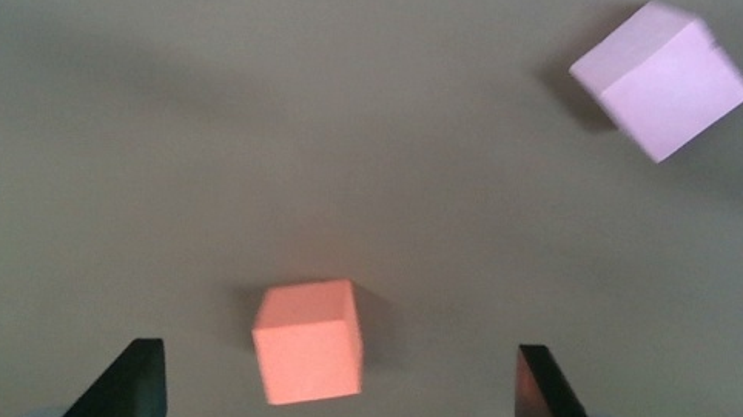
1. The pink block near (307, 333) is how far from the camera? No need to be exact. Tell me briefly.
Roughly 0.40 m from the viewpoint.
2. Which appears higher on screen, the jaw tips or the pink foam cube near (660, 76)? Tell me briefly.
In the camera image, the pink foam cube near (660, 76) appears higher than the jaw tips.
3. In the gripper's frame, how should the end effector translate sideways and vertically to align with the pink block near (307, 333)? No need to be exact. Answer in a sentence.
The alignment correction needed for the pink block near (307, 333) in the gripper frame is 0.04 m to the left and 0.08 m down.
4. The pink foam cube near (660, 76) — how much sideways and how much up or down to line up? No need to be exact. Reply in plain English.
Needs 0.17 m to the right and 0.09 m up to point at the pink foam cube near (660, 76).
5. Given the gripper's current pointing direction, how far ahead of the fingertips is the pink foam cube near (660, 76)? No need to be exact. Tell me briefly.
0.18 m or so.
